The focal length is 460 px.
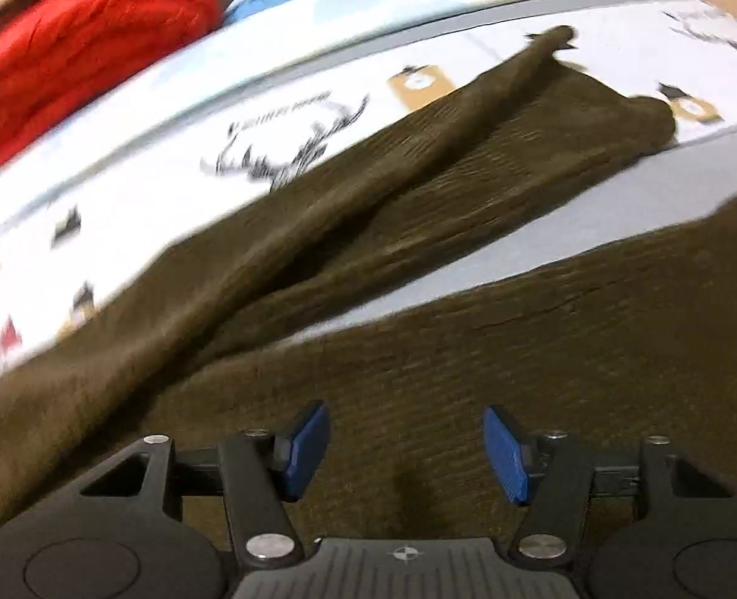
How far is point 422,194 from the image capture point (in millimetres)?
327

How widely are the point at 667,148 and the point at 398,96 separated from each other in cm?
26.3

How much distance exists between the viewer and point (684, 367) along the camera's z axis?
0.207 meters

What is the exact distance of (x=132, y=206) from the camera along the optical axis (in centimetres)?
46.1

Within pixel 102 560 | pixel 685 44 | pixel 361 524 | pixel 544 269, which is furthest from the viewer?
pixel 685 44

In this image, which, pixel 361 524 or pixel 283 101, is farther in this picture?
pixel 283 101

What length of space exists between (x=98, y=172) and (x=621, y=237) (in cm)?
62.5

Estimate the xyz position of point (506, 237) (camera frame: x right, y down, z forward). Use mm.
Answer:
(90, -41, 293)

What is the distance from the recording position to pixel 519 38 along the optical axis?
1.533 feet

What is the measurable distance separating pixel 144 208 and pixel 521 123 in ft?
1.268

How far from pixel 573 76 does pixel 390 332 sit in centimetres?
32.7

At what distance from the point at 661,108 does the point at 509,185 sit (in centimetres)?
17.7

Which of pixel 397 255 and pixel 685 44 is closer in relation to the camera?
pixel 397 255

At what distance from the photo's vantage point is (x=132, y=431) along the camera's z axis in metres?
0.269

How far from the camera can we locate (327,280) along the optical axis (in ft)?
0.963

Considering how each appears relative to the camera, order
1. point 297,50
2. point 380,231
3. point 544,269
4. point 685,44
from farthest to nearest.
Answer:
point 297,50, point 685,44, point 380,231, point 544,269

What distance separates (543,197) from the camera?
30.0 centimetres

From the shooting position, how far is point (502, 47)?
461 mm

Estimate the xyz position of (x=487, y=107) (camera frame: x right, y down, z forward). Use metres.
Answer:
(0.100, -0.166, 0.365)

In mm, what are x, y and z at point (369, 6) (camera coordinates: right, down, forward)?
(-8, -464, 628)

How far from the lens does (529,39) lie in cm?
46.2

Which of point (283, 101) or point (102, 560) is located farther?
point (283, 101)

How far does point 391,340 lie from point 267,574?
0.695 feet
